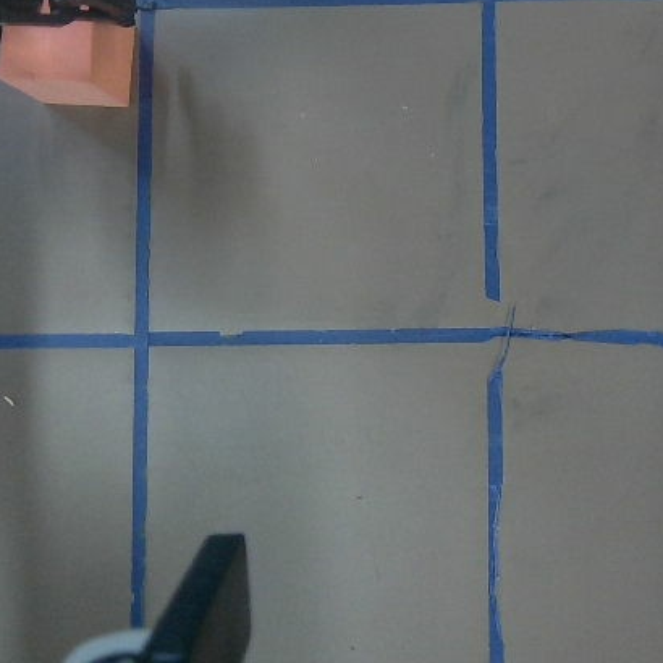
The orange block located at (76,63) lies ahead of the gripper tips, along the gripper axis, by 13 inches.
The lateral correction needed for the orange block located at (76,63) is to the left.
In gripper coordinates, the vertical delta from the gripper's pointing axis to the orange block located at (76,63) is 6 inches up.
